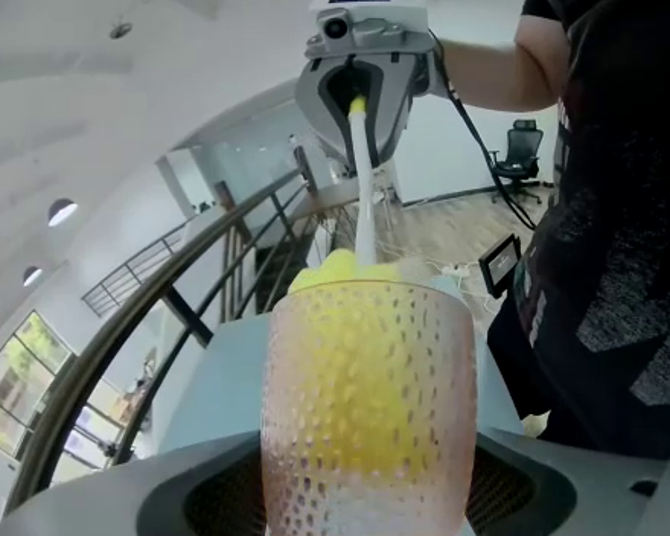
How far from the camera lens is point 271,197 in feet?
6.44

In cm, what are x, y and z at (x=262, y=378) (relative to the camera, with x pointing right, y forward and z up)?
(-18.9, 52.8, -27.1)

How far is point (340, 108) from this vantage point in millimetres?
159

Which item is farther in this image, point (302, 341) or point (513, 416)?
point (513, 416)

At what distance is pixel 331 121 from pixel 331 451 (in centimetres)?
18.7

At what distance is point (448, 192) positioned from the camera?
3.49m

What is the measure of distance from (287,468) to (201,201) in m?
5.57

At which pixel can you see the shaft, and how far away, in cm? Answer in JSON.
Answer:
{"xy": [367, 192], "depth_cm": 12.8}

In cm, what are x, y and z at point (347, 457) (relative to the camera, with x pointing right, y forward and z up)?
(0.3, 5.9, -6.1)

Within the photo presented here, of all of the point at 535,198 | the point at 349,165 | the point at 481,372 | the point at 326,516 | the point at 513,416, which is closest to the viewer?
the point at 326,516

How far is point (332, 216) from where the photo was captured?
3.74 metres

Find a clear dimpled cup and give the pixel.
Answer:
(367, 457)

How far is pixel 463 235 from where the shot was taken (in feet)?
7.98

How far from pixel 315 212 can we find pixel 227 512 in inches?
76.27

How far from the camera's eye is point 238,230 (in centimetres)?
385.9

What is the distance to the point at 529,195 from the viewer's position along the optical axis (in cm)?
280.8

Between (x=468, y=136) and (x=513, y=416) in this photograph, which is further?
(x=468, y=136)

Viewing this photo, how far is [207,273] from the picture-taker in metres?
2.85

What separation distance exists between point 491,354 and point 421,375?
42.3 centimetres
